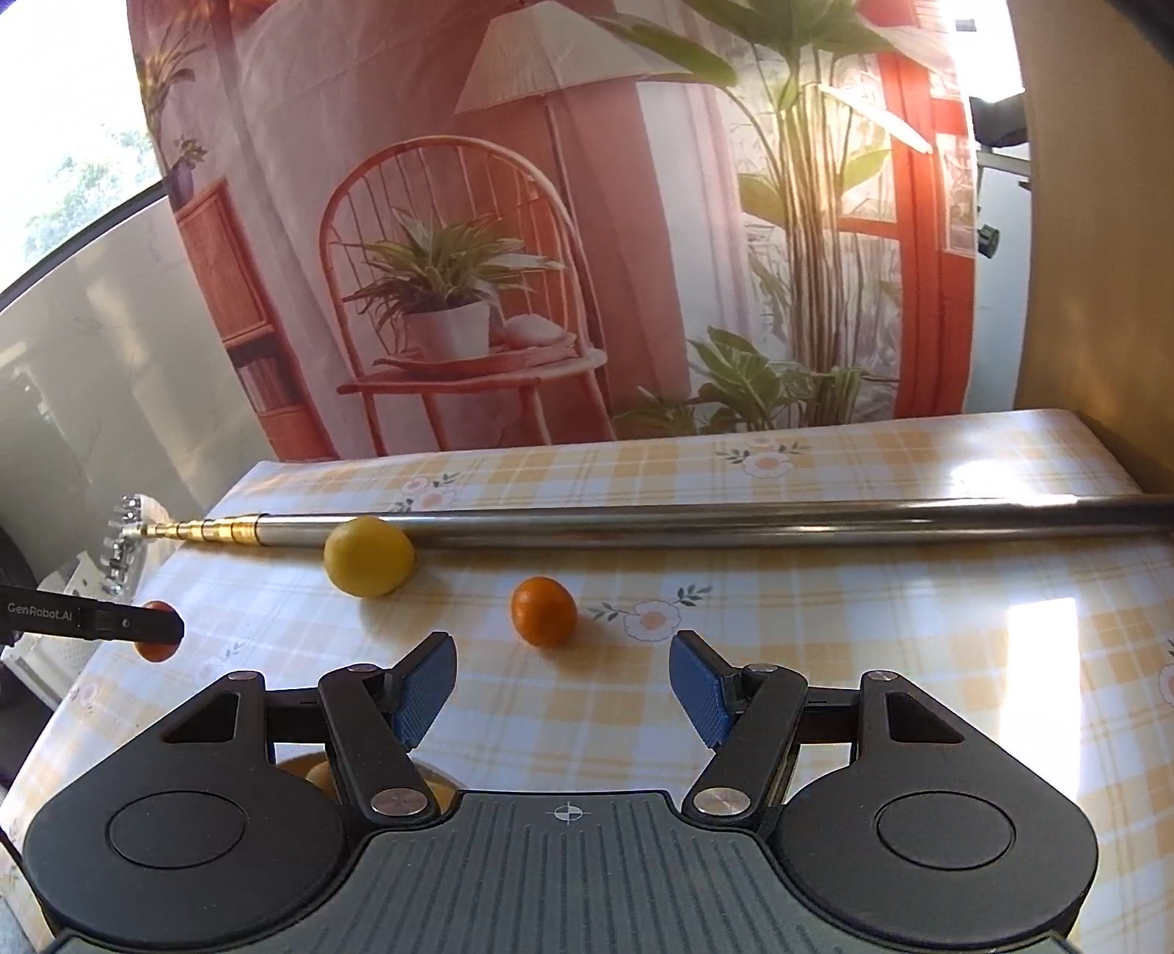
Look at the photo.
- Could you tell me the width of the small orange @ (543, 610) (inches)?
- Roughly 1.6 inches.
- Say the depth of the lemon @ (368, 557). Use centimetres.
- The camera is 34.1 centimetres from the lemon @ (368, 557).
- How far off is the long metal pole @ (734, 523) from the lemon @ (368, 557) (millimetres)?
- I'd say 229 millimetres.
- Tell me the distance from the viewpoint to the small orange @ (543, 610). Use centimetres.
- Around 28.8 centimetres.
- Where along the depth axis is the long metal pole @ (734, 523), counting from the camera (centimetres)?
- Close to 31.1 centimetres.
